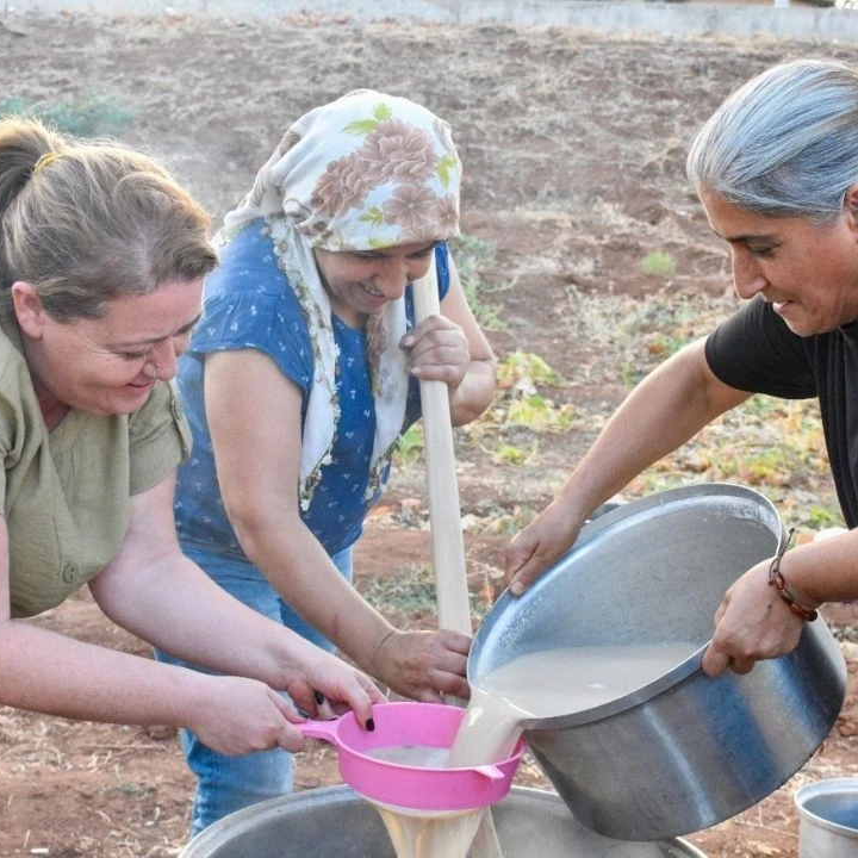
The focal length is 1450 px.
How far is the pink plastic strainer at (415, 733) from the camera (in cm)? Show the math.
Endpoints: (298, 727), (523, 749)
Physical size ≈ 30.9 cm
Size in the image = √((523 - 298)² + (749 - 727)²) = 226 px
Distance = focal length · physical size / size in the image = 1450 · 30.9 / 226 = 198.3 cm
